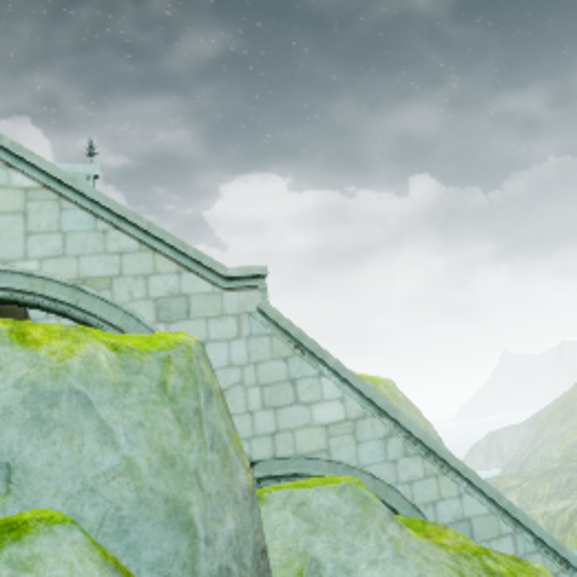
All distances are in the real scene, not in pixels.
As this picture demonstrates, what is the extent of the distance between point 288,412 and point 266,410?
352 millimetres

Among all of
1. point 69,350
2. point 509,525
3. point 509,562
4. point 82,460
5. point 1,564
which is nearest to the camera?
point 1,564

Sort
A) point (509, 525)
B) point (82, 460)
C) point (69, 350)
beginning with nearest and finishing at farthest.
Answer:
point (82, 460), point (69, 350), point (509, 525)

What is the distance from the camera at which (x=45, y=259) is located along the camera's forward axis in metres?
11.7

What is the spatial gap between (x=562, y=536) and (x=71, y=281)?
38.3 m

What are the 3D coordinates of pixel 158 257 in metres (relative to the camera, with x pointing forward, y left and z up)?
(12.00, 1.95, 0.58)

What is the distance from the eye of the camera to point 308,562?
30.1ft

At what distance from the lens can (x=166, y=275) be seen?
11959mm

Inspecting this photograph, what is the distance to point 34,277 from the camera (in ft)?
38.0

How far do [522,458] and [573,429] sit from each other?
6769 mm

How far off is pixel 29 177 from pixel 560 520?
40470 millimetres

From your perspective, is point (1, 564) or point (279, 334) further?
point (279, 334)

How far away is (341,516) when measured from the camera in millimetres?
9604

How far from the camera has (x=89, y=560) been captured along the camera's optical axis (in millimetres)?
4168

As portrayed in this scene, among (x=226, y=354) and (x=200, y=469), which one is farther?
(x=226, y=354)

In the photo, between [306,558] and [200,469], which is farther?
[306,558]

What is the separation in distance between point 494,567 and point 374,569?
1849 mm

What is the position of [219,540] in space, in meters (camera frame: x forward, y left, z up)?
(5.66, 0.41, -1.77)

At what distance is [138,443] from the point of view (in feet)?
18.4

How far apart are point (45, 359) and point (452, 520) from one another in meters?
8.50

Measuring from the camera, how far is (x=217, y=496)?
587cm

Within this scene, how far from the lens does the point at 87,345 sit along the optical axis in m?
5.88

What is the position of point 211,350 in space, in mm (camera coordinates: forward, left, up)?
(11869, 1078, -886)
